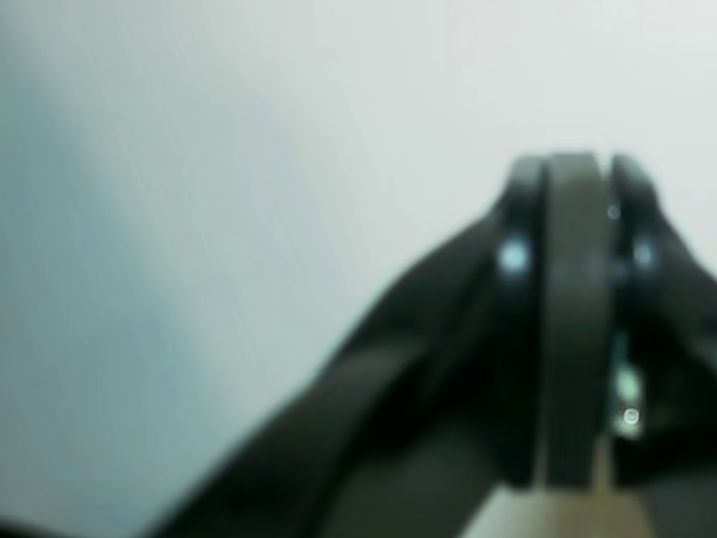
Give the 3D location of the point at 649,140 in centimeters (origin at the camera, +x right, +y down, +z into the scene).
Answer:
(5.3, -2.4, 13.8)

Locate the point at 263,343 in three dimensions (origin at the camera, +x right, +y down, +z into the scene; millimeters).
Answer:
(-19, 16, 186)

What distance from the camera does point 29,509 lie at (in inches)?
8.88

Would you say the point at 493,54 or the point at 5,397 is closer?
the point at 493,54

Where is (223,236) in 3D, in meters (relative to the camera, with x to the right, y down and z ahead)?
(-0.028, -0.007, 0.186)

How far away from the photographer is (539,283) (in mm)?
92

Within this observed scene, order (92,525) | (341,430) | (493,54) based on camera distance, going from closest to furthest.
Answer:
1. (341,430)
2. (493,54)
3. (92,525)

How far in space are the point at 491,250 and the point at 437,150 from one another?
67 millimetres

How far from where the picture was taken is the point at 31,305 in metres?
0.216

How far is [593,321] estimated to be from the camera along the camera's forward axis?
0.089m

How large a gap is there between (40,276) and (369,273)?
0.087m

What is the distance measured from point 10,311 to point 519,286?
162mm

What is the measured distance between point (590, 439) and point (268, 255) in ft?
0.332

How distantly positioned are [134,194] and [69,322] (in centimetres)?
3.8

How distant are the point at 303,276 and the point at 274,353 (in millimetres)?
19

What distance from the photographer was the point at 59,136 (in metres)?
0.203

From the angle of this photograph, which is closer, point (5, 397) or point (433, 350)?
point (433, 350)

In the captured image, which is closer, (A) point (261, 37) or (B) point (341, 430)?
(B) point (341, 430)

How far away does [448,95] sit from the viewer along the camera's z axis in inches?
6.16

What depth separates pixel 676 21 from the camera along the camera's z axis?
133 millimetres

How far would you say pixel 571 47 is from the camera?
0.143m

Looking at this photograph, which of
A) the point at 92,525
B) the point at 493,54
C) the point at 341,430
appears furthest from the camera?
the point at 92,525

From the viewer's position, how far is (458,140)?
6.16 inches
